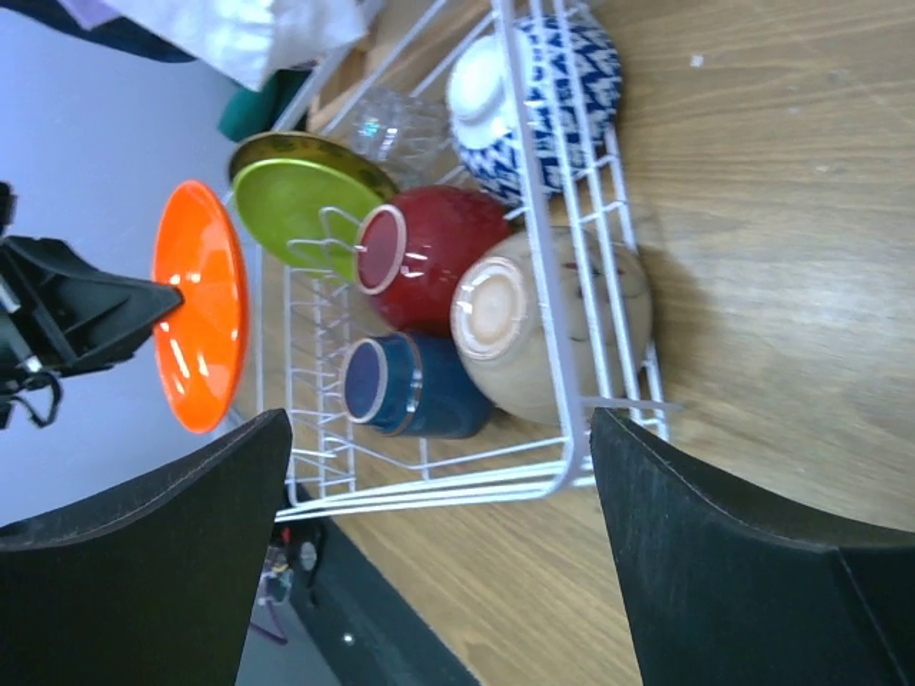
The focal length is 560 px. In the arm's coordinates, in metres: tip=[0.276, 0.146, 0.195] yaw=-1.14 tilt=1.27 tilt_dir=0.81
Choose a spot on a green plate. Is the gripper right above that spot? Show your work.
Green plate: pixel (306, 192)
Spot straight below the gripper: (746, 437)
Gap right in the picture: about -0.267 m
Gap up in the picture: about 0.202 m
Picture right, in the arm's axes = (cos(yaw), sin(yaw)) = (cos(-1.14), sin(-1.14)) = (0.418, -0.909)
Picture up, in the arm's axes = (-sin(yaw), cos(yaw)) = (0.909, 0.418)
Move = gap right * picture right + gap up * picture up = -0.267 * (0.418, -0.909) + 0.202 * (0.909, 0.418) = (0.072, 0.327) m
Goal = tip + move = (0.276, 0.146) + (0.072, 0.327) = (0.348, 0.473) m
Distance to move = sqrt(0.072^2 + 0.327^2) = 0.335 m
Lined up (within 0.02 m)? 0.335 >= 0.02, so no
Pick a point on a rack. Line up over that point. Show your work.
Rack: pixel (350, 470)
Spot straight below the gripper: (746, 437)
Gap right in the picture: about -0.361 m
Gap up in the picture: about -0.011 m
Picture right, in the arm's axes = (cos(yaw), sin(yaw)) = (cos(-1.14), sin(-1.14)) = (0.418, -0.909)
Picture up, in the arm's axes = (-sin(yaw), cos(yaw)) = (0.909, 0.418)
Move = gap right * picture right + gap up * picture up = -0.361 * (0.418, -0.909) + (-0.011) * (0.909, 0.418) = (-0.161, 0.324) m
Goal = tip + move = (0.276, 0.146) + (-0.161, 0.324) = (0.115, 0.470) m
Distance to move = sqrt((-0.161)^2 + 0.324^2) = 0.362 m
Lined up before moving (within 0.02 m)? 0.362 >= 0.02, so no
